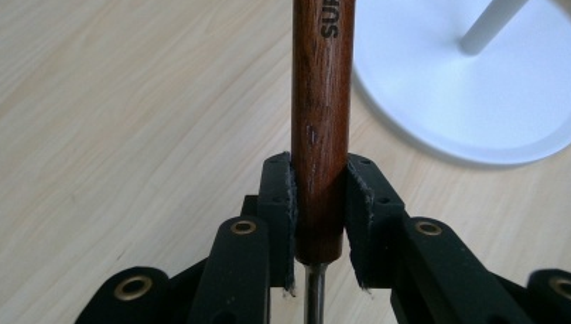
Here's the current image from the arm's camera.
From where the picture was taken, the spot at pixel (427, 191) is about 9 in away.
Along the camera's viewing axis, the spot at pixel (431, 34) is 10 in out.
The spot at pixel (40, 85) appears at a camera distance of 9 in.
